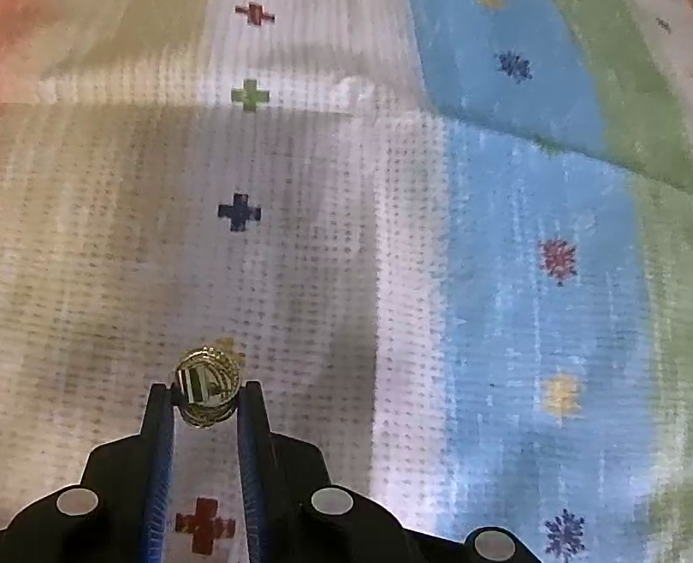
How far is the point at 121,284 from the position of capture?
18.0cm

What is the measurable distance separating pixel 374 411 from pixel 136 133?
14.7 cm

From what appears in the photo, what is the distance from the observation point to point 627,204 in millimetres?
251

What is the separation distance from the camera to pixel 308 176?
21.0 cm

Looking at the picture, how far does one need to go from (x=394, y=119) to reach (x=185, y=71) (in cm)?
9.7

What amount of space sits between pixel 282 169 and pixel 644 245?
0.190 metres

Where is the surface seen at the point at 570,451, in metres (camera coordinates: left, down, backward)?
(-0.097, 0.068, -0.198)

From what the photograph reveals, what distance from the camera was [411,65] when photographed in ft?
0.813

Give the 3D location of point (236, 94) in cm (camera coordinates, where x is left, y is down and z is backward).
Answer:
(4.5, -8.2, -21.7)

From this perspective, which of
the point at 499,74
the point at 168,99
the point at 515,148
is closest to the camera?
the point at 168,99

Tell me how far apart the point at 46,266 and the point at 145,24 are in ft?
0.435

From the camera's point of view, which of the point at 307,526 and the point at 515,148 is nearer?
the point at 307,526

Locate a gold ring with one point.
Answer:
[208,388]

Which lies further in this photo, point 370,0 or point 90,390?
point 370,0

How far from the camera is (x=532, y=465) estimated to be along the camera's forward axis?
0.627 ft

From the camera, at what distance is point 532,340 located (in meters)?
0.210

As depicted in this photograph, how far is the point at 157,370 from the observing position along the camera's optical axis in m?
0.174

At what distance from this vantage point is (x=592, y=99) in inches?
10.88
